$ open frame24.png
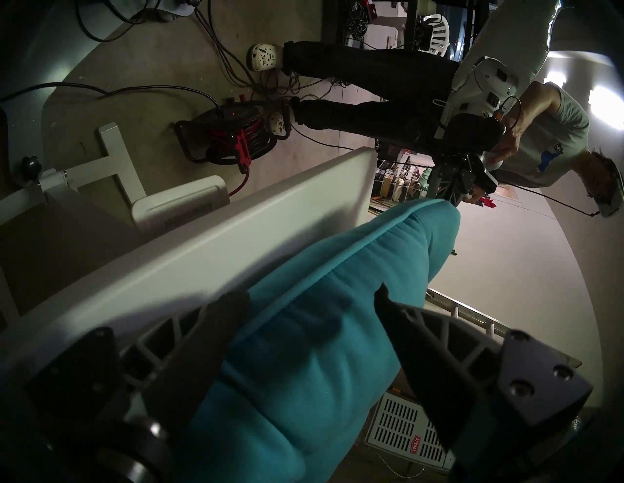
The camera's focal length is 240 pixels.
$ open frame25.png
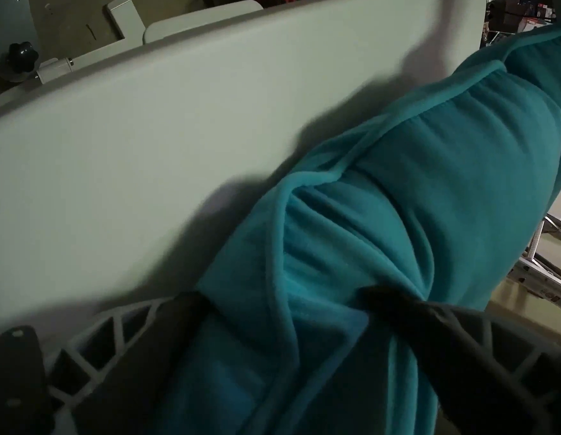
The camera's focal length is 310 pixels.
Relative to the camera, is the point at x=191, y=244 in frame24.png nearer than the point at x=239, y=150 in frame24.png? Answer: Yep.
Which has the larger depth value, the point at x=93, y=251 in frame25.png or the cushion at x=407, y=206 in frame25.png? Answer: The cushion at x=407, y=206 in frame25.png.
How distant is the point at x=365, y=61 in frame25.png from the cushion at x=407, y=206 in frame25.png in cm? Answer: About 9.0 centimetres.
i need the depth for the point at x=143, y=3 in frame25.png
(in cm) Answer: About 70.7 centimetres.
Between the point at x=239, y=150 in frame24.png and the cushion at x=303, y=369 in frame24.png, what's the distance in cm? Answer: About 75.6 centimetres.
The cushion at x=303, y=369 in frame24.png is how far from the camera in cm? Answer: About 10.7 centimetres.
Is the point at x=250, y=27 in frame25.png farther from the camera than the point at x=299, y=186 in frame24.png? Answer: Nope.
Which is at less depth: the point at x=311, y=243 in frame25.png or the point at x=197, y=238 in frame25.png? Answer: The point at x=311, y=243 in frame25.png.
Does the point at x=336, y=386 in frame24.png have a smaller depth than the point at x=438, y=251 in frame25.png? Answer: Yep.
